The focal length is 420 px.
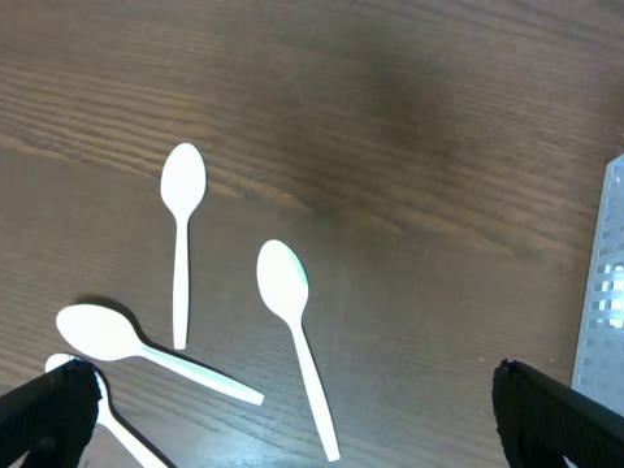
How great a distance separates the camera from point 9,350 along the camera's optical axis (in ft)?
1.06

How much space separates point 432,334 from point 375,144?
15.8 centimetres

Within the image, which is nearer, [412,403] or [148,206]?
[412,403]

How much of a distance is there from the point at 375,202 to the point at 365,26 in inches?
6.31

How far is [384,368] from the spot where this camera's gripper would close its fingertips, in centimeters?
24.2

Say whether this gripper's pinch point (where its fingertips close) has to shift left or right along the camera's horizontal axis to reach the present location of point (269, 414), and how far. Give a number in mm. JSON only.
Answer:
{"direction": "left", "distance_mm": 26}

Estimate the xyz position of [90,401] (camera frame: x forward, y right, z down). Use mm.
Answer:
(92, -50, 37)

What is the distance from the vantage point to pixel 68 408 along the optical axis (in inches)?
3.23

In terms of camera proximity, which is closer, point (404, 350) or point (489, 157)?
point (404, 350)

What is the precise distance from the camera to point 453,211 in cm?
34.2

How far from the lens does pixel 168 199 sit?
0.34m

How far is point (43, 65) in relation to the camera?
37.0 cm

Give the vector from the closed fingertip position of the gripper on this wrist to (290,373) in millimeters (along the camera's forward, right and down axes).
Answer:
(224, -11, 72)

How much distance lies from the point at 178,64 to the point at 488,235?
0.30 metres

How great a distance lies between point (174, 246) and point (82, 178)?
0.10m

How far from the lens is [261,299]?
330mm

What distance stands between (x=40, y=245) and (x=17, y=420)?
32.5 centimetres

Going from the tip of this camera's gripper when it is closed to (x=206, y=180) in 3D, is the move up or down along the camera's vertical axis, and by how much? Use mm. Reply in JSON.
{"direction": "up", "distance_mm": 79}

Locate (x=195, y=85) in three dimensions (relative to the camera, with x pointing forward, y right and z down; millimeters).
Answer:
(365, -102, -131)

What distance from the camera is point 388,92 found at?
362 millimetres

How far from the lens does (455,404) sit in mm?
315

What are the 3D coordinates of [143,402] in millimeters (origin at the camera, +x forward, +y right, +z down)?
(315, -129, 129)

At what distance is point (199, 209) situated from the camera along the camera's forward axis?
34.3 cm

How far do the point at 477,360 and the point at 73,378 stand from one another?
0.984 feet

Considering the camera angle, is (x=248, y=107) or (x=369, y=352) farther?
(x=248, y=107)

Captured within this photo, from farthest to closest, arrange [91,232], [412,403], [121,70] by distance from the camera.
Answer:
1. [121,70]
2. [91,232]
3. [412,403]

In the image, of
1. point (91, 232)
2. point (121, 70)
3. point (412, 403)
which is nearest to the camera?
point (412, 403)
